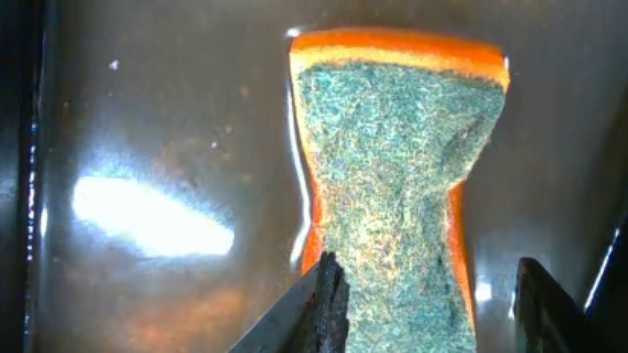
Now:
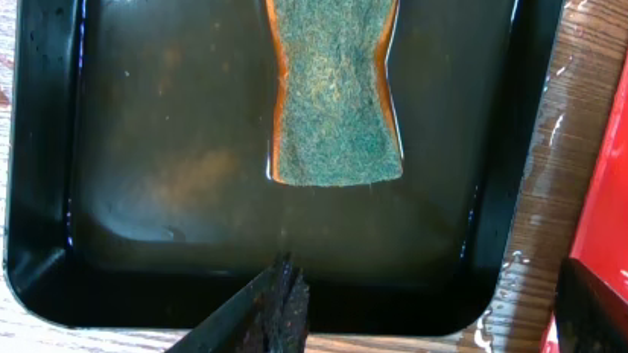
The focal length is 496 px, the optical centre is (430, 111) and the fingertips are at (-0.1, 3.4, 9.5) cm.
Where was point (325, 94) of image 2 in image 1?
[376, 268]
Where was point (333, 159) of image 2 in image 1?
[382, 345]
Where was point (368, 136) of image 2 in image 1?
[433, 311]
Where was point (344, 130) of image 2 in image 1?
[400, 312]
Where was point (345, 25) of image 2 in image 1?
[414, 170]
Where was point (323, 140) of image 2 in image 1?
[368, 321]
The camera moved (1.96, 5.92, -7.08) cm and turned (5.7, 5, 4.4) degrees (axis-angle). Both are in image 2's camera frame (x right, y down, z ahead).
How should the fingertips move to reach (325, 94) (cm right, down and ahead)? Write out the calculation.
Match in image 1: (376, 268)
Lens distortion: small
With the camera's turn undone = (376, 268) rotated by (-5.7, -5, -4.4) degrees = (344, 332)
Parallax in y = 332 − 94 = 238 px
Pixels from centre = 332 − 111 = 221 px
Depth = (focal length × move down − pixels from centre × move ahead) / parallax = (496 × 5.92 − 221 × (-7.08)) / 238 = (2936.32 − (-1564.68)) / 238 = 4501 / 238 = 18.9 cm
Right of the camera = (x − centre x) × depth / focal length = (325 − 430) × 18.9 / 496 = -4.0 cm
Down from the camera = (y − centre y) × depth / focal length = (94 − 111) × 18.9 / 496 = -0.6 cm
From the fingertips = (right, down, depth) − fingertips = (-4.0, -0.6, 18.9) − (-0.1, 3.4, 9.5) = (-3.9, -4.0, 9.4) cm
Would closing now pinch that exact spot? no
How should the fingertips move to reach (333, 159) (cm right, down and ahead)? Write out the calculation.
Match in image 1: (382, 345)
Lens distortion: small
With the camera's turn undone = (382, 345) rotated by (-5.7, -5, -4.4) degrees = (355, 417)
Parallax in y = 417 − 159 = 258 px
Pixels from centre = 417 − 111 = 306 px
Depth = (focal length × move down − pixels from centre × move ahead) / parallax = (496 × 5.92 − 306 × (-7.08)) / 258 = (2936.32 − (-2166.48)) / 258 = 5102.8 / 258 = 19.8 cm
Right of the camera = (x − centre x) × depth / focal length = (333 − 430) × 19.8 / 496 = -3.9 cm
Down from the camera = (y − centre y) × depth / focal length = (159 − 111) × 19.8 / 496 = 1.9 cm
From the fingertips = (right, down, depth) − fingertips = (-3.9, 1.9, 19.8) − (-0.1, 3.4, 9.5) = (-3.8, -1.5, 10.3) cm
Would closing now pinch that exact spot? no
